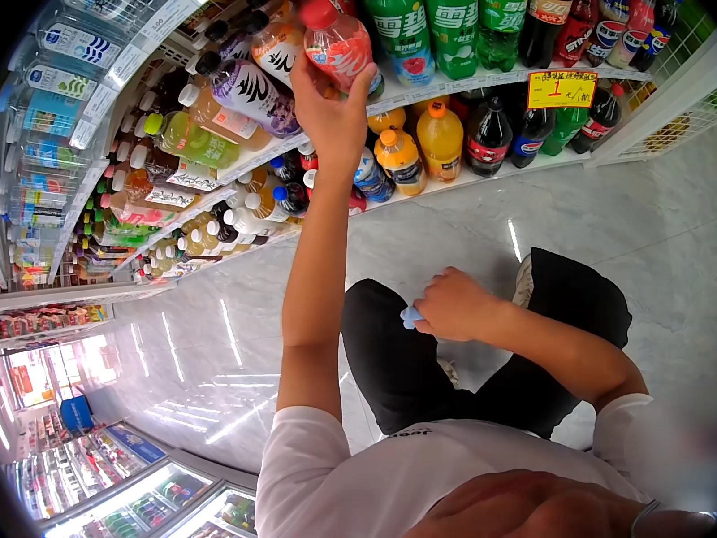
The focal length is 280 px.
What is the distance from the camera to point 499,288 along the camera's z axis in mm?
769

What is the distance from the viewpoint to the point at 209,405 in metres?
1.208

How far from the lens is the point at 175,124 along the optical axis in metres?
0.305

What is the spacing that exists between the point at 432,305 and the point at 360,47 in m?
0.325

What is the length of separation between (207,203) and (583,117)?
0.859 meters

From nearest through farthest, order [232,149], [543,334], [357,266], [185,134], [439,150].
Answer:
[543,334]
[185,134]
[232,149]
[439,150]
[357,266]

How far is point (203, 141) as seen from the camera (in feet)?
1.146

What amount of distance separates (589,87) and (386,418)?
761mm

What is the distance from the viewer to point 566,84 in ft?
0.885

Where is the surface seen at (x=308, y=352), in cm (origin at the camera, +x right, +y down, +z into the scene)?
(-6.2, 10.2, 32.5)

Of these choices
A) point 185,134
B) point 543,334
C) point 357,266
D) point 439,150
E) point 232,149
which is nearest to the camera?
point 543,334

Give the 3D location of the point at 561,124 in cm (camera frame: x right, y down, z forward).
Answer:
(44.6, -32.6, 42.3)

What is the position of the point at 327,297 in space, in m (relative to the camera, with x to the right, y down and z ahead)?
(-0.039, 0.035, 0.337)

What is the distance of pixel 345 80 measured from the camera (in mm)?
247

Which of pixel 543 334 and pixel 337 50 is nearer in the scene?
pixel 337 50

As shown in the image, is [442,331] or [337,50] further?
[442,331]

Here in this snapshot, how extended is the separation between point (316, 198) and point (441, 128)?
306mm

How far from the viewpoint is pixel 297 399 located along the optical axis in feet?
0.953

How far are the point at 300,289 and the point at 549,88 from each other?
1.611 ft

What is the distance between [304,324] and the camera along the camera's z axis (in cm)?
33.4

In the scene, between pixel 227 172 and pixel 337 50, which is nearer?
pixel 337 50

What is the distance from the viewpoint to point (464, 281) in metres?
0.344

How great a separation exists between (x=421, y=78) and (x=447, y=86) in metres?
0.043
